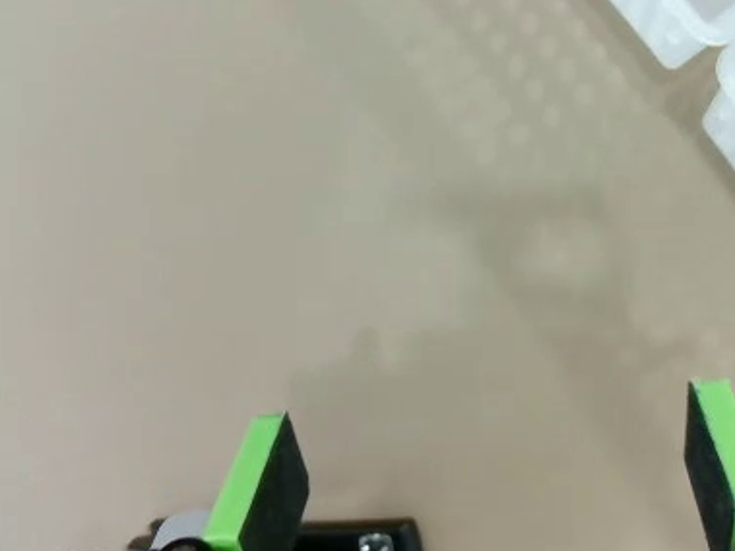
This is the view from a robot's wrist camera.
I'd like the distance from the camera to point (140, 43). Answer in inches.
~11.9 inches
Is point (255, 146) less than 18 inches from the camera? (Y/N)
Y
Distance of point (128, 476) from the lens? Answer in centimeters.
~30.7 centimeters
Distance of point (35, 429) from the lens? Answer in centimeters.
~31.8 centimeters
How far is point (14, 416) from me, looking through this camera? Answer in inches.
~12.6 inches
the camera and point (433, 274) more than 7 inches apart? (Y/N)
Y
